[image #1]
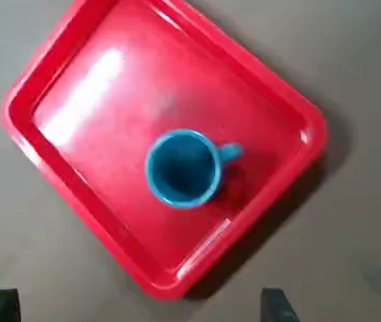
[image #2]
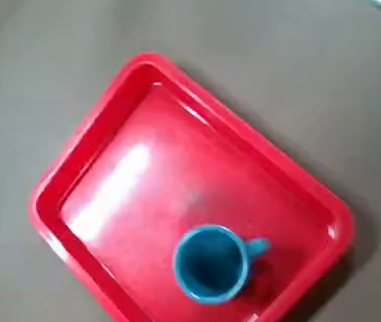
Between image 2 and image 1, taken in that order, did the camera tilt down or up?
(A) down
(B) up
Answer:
(A) down
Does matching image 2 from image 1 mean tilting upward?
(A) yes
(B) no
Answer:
(A) yes
